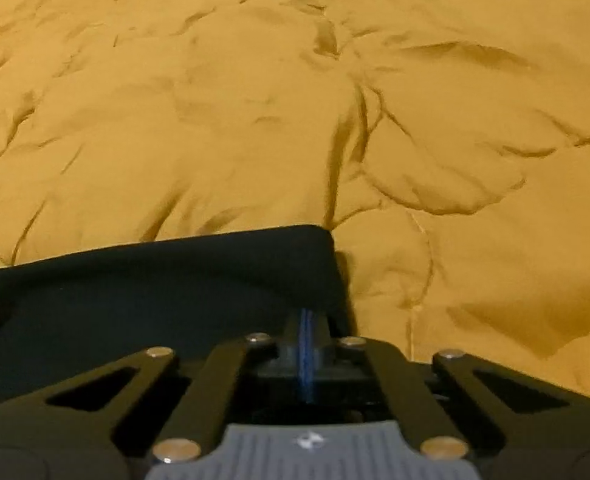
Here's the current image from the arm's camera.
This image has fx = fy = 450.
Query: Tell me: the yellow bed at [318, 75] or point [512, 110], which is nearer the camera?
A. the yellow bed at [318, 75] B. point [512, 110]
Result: B
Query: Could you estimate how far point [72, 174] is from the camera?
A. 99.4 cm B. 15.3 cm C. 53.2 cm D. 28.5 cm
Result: D
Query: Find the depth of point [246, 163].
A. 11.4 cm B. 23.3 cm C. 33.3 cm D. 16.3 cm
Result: B
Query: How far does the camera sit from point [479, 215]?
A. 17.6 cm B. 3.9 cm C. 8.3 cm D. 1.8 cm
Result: A
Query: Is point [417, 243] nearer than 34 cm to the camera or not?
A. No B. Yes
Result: B
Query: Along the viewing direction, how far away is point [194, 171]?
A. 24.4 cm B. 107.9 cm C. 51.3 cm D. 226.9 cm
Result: A
